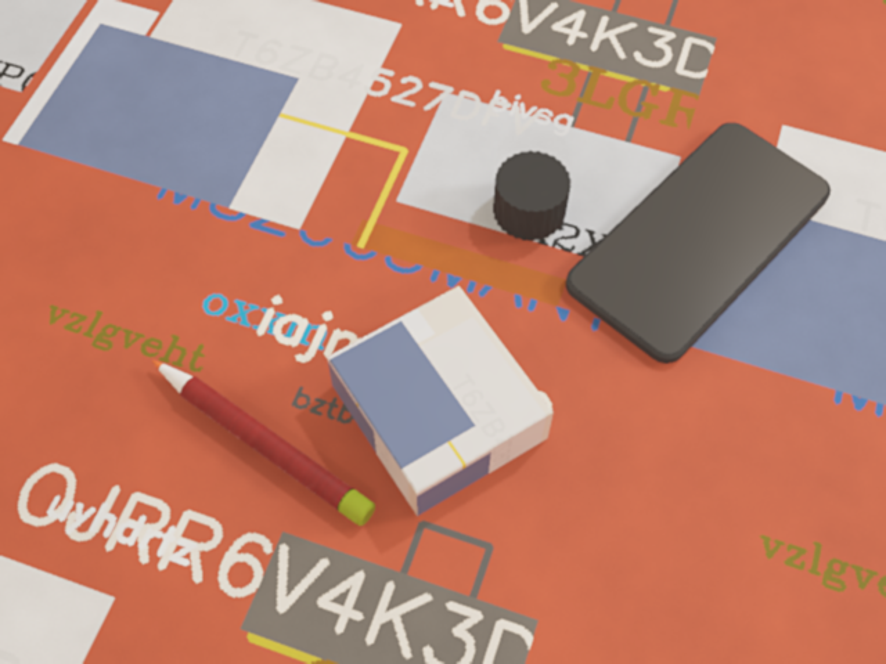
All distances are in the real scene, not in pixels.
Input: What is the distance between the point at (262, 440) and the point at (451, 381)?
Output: 9.2 centimeters
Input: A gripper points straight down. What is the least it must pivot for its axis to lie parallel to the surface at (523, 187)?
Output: 90 degrees
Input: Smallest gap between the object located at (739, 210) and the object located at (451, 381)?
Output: 5.5 centimeters
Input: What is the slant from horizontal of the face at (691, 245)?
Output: 0 degrees
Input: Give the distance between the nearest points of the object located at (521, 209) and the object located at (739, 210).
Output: 2.2 centimeters
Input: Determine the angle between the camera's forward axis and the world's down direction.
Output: 29 degrees
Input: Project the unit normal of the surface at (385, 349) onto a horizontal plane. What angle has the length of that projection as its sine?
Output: 0 degrees
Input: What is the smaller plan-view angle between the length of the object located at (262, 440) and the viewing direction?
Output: 55 degrees
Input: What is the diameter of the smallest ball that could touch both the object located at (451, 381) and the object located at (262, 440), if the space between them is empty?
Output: 1.4 centimeters
